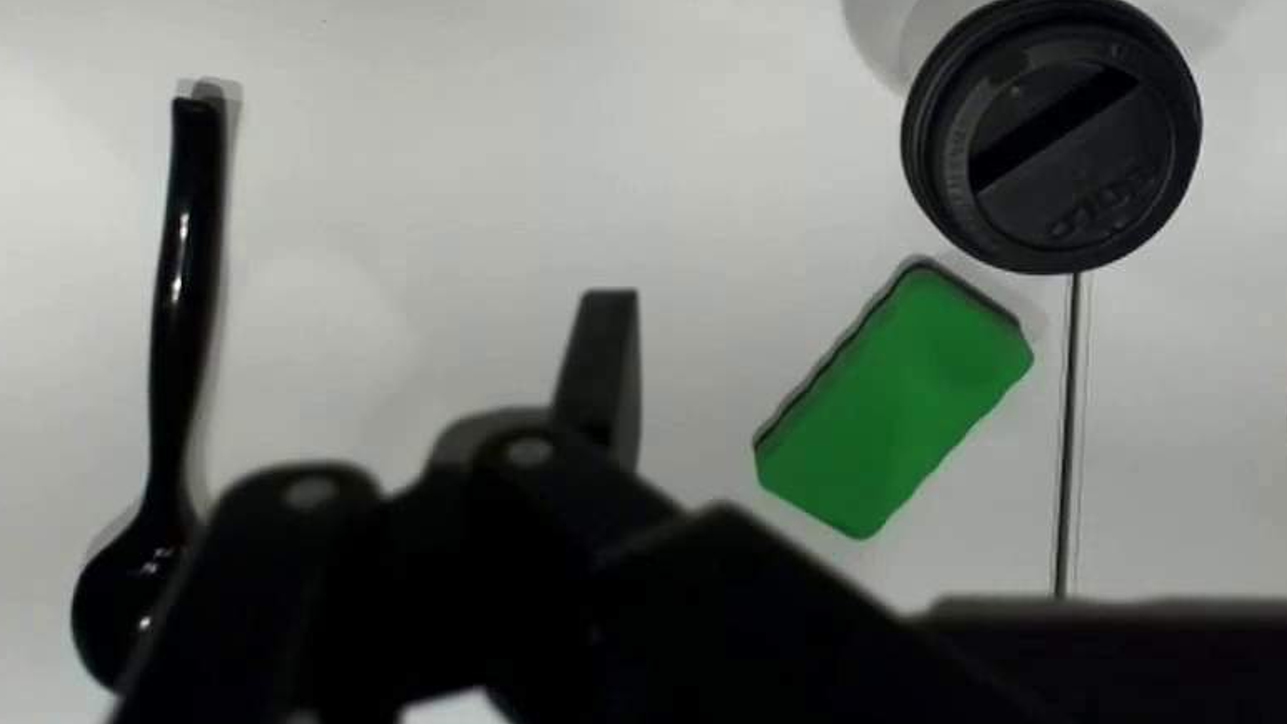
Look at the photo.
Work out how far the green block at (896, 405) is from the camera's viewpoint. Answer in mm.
438 mm
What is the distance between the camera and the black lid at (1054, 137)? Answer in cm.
31.1 cm
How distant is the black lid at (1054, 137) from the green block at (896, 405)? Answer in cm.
15.8 cm
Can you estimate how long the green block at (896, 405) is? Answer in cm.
10.5 cm
